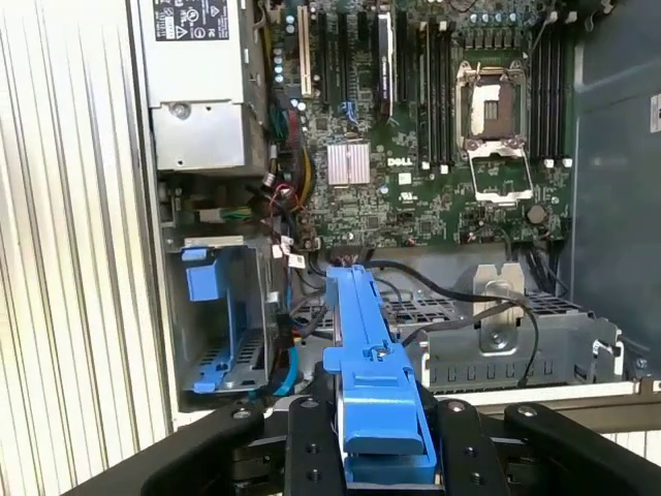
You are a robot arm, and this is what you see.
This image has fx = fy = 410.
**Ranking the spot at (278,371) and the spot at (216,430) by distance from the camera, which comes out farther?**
The spot at (278,371).

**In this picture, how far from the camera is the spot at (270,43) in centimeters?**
Approx. 42.1 cm.

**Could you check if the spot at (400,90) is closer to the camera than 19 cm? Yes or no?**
No.

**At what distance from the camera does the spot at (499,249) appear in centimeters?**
Approx. 47.8 cm.

